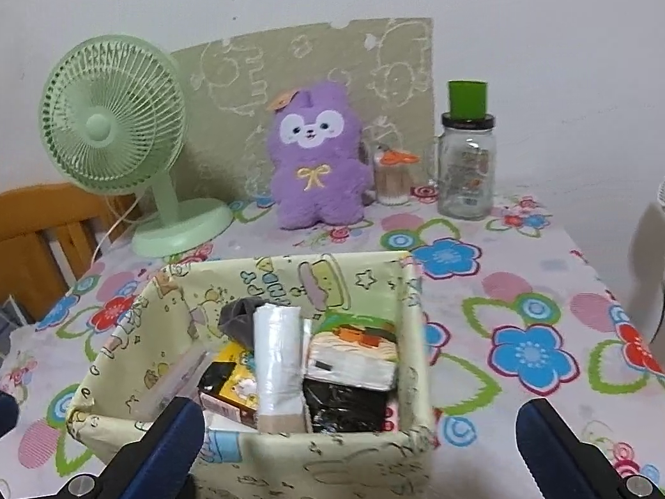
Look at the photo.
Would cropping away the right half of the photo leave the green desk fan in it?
Yes.
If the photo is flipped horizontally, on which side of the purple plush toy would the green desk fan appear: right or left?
Right.
